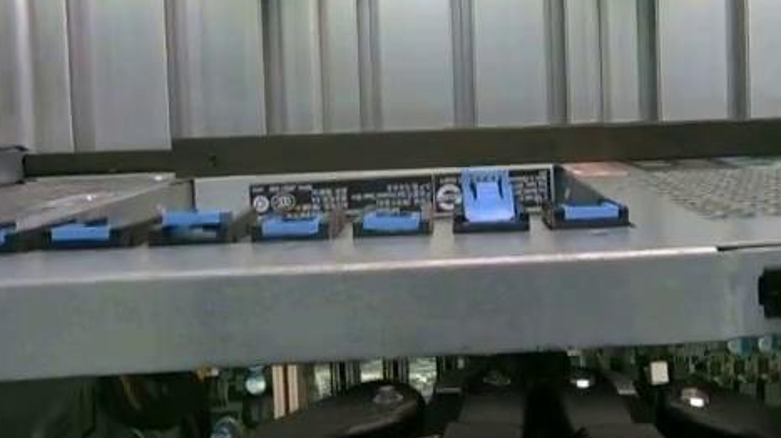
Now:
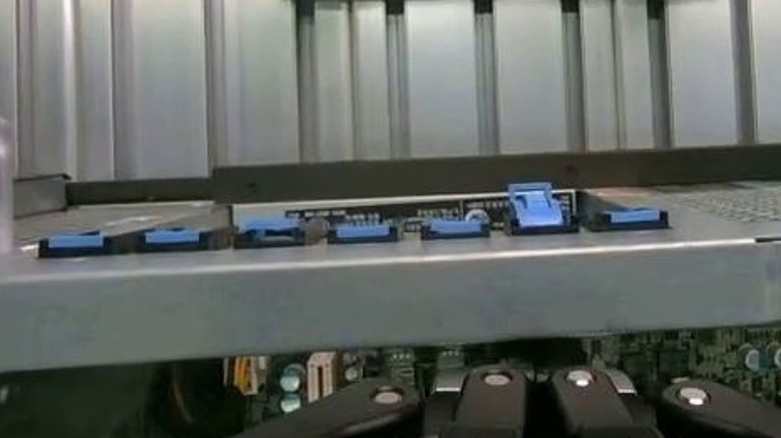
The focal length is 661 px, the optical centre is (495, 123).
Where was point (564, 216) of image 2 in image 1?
[516, 209]
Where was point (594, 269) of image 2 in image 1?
[536, 280]
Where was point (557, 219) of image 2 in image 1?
[508, 214]
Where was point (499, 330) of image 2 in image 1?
[428, 345]
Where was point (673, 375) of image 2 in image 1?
[651, 358]
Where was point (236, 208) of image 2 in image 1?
[198, 182]
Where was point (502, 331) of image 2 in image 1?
[432, 347]
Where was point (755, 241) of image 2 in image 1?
[716, 250]
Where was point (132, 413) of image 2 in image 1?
[76, 401]
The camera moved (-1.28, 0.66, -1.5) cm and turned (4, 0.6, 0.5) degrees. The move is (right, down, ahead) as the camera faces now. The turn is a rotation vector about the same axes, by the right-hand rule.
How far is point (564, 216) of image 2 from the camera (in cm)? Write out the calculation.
Same point in image 1: (516, 209)
Lens distortion: small
Corrected for the turn = (516, 209) rotated by (-4, -0.6, -0.5) degrees = (510, 256)
Shift in x = 510 - 564 = -54 px
Pixels from centre = 510 - 495 = 15 px
Depth = (focal length * move right - pixels from centre * move ahead) / shift = (661 * (-1.28) - 15 * (-1.5)) / (-54) = (-846.08 - (-22.5)) / (-54) = -823.58 / (-54) = 15.3 cm
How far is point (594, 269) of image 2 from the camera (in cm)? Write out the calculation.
Same point in image 1: (536, 280)
Lens distortion: small
Corrected for the turn = (536, 280) rotated by (-4, -0.6, -0.5) degrees = (531, 329)
Shift in x = 531 - 594 = -63 px
Pixels from centre = 531 - 495 = 36 px
Depth = (focal length * move right - pixels from centre * move ahead) / shift = (661 * (-1.28) - 36 * (-1.5)) / (-63) = (-846.08 - (-54)) / (-63) = -792.08 / (-63) = 12.6 cm
